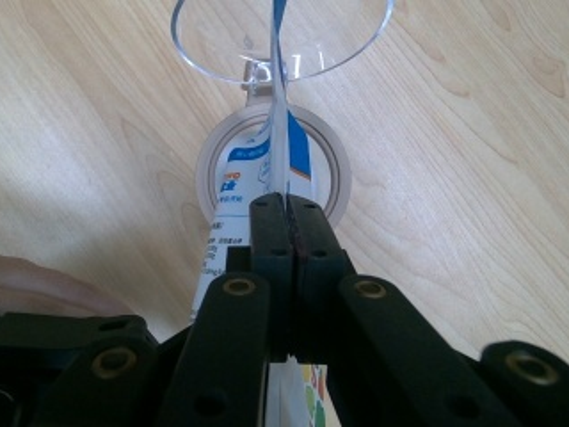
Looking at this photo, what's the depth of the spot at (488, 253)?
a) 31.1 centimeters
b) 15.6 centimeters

a

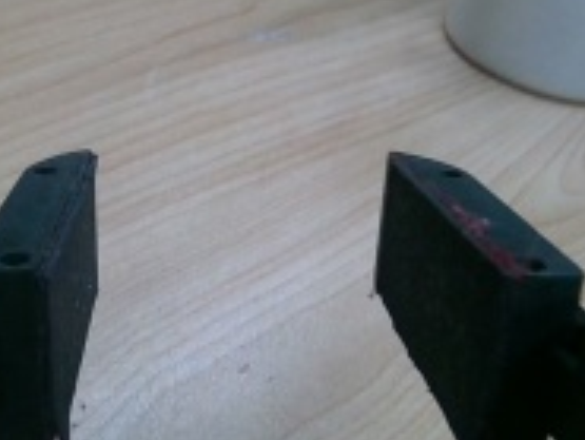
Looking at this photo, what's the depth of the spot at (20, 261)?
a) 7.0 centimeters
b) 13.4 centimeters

a

